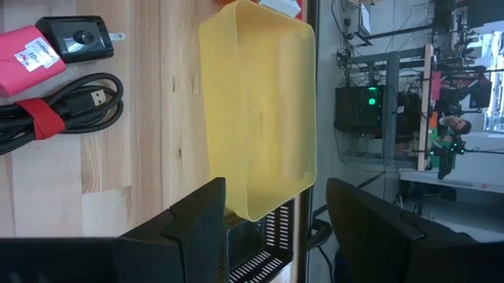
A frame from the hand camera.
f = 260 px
1. For alignment with the red strap, is a rightward move of the end effector required?
A. No
B. Yes
A.
2. Along the approach axis only, how far from the fingertips to the red strap?
A. 8cm
B. 4cm
A.
